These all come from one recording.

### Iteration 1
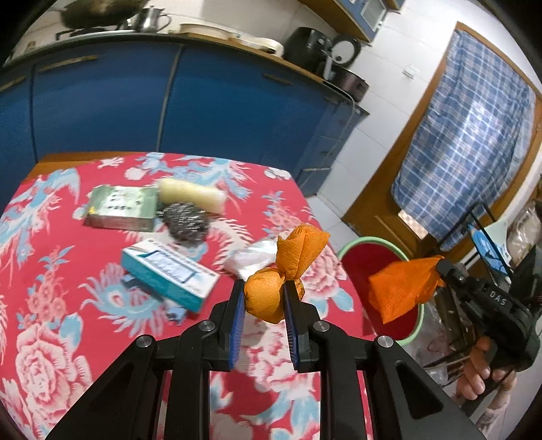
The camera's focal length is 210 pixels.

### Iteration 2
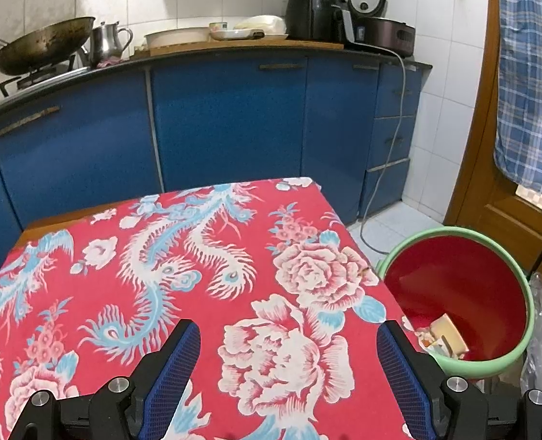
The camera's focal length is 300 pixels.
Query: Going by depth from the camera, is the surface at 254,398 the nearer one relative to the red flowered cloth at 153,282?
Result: Yes.
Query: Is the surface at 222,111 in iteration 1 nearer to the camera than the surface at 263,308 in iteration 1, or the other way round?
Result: surface at 263,308 in iteration 1
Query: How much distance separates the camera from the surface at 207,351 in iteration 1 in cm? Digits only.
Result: 6.6
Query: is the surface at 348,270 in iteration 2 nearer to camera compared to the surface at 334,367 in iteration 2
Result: No.
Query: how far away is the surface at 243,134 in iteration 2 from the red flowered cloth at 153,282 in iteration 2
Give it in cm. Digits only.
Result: 56.9
